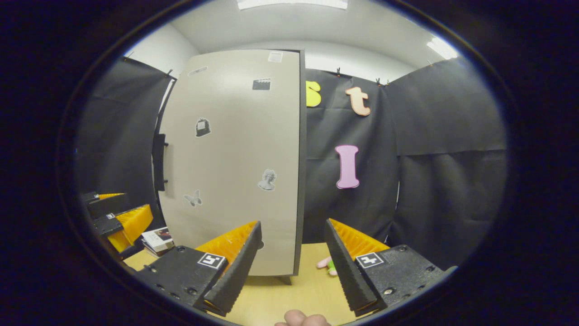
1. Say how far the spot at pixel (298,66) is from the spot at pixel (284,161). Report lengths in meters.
My estimate is 0.263 meters.
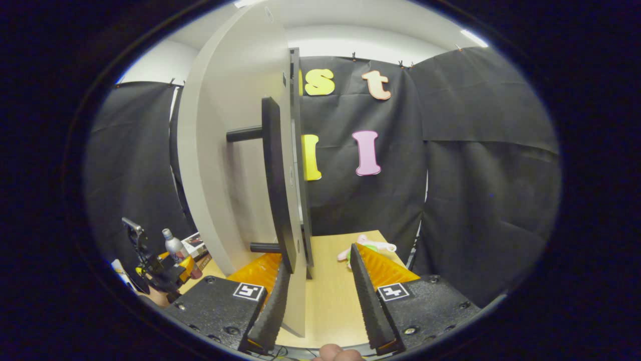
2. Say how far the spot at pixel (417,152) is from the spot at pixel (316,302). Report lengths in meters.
My estimate is 0.955 meters.
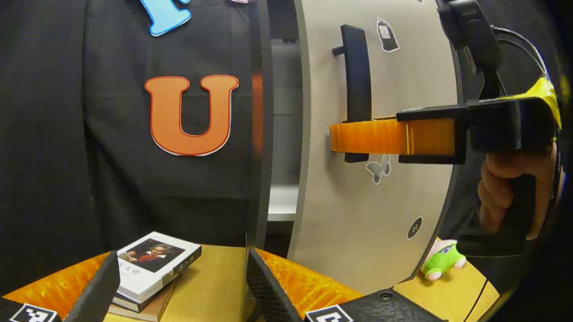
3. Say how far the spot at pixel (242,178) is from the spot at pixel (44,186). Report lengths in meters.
My estimate is 0.644 meters.
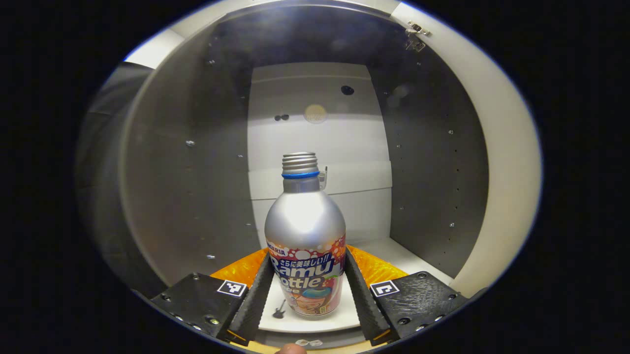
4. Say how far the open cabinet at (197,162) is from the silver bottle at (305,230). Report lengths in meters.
My estimate is 0.166 meters.
